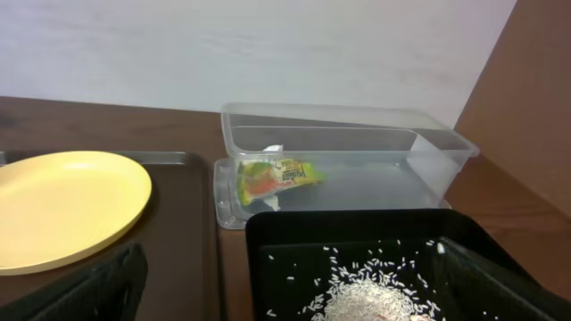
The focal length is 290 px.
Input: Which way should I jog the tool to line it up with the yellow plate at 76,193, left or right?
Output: Left.
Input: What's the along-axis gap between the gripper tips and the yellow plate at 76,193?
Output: 21.5 cm.
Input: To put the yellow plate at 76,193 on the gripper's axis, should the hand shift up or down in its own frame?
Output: Down.
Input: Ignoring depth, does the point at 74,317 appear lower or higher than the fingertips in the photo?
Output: Lower.
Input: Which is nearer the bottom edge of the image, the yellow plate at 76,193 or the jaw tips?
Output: The jaw tips.
